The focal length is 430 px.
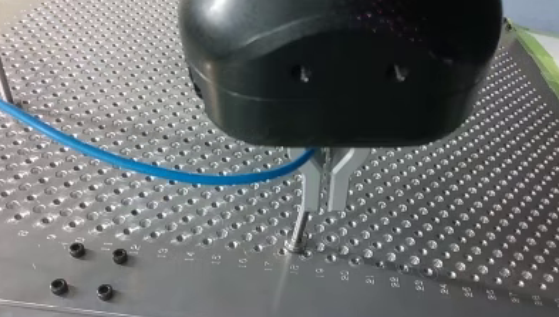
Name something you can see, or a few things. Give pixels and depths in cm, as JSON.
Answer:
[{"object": "post", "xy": [300, 232], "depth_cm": 33.7}]

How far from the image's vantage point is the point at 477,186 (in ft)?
1.46

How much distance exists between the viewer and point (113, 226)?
335 mm

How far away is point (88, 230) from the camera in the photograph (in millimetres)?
328

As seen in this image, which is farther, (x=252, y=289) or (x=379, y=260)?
(x=379, y=260)

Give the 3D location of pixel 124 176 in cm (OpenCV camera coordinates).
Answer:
(-13.5, 1.6, 38.0)

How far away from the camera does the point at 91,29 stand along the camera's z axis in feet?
1.86

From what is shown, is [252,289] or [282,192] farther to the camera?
[282,192]

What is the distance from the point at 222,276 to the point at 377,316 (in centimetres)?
11.6

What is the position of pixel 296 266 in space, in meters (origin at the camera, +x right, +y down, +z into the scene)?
(0.013, 0.084, 0.332)

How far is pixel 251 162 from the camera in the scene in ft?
1.37

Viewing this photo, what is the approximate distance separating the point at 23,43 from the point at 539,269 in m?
0.59

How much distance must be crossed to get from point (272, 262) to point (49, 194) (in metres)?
0.19

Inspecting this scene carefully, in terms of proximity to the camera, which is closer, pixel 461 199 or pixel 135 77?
pixel 461 199

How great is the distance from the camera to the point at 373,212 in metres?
0.40

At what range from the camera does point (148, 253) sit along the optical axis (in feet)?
1.05

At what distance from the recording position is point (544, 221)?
1.375ft

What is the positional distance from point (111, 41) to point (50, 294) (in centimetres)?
36.2
